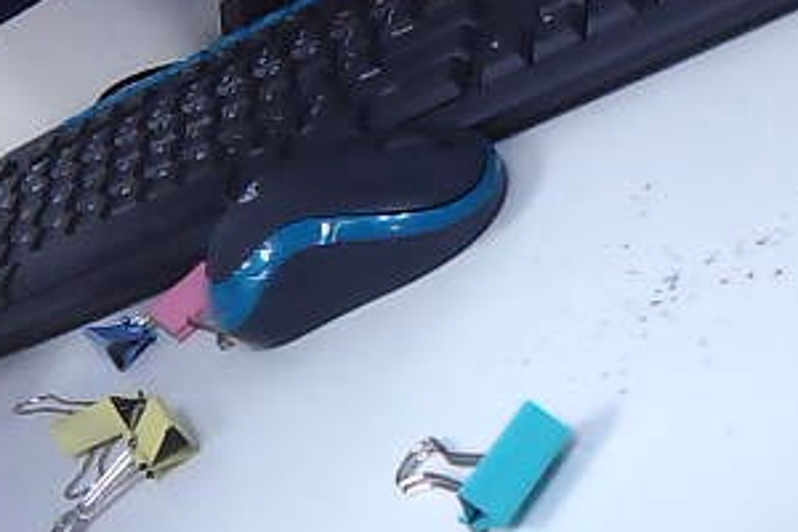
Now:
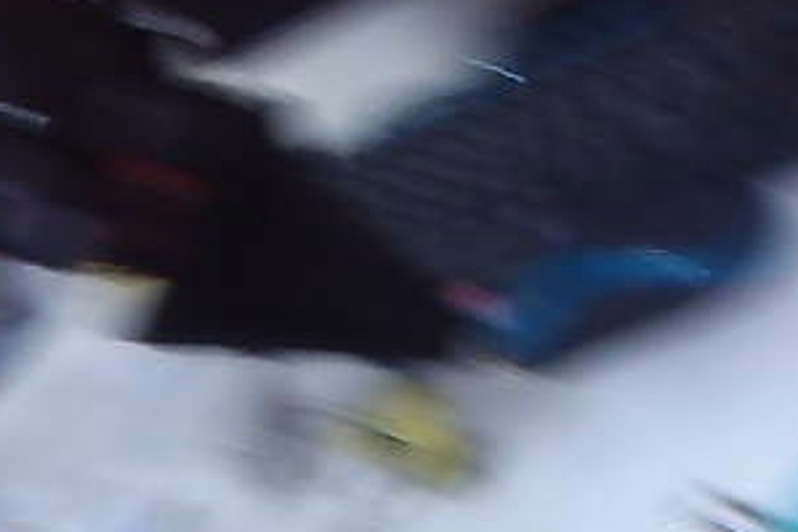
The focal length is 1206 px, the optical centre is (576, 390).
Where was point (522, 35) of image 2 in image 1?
[230, 0]
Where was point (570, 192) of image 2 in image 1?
[277, 154]
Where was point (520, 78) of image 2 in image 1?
[226, 43]
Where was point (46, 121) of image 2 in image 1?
moved
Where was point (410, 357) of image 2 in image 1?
moved
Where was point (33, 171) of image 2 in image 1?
moved
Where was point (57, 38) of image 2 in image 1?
moved
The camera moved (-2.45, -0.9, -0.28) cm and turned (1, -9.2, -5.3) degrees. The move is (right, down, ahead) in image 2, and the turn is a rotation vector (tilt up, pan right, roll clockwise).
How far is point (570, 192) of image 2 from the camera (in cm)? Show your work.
Match in image 1: (277, 154)
Lens distortion: small
With the camera's turn undone = (277, 154) rotated by (-1, 9.2, 5.3) degrees = (498, 164)
Disparity in x = 498 - 570 = -72 px
Pixels from centre = 498 - 576 = -78 px
Depth = (focal length * move right - pixels from centre * move ahead) / disparity = (1206 * (-2.45) - (-78) * (-0.28)) / (-72) = (-2954.7 - 21.84) / (-72) = -2976.54 / (-72) = 41.3 cm
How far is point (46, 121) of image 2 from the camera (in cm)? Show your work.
Match in image 1: it moved, so can't triangulate
Estimated depth ≈ 25.4 cm
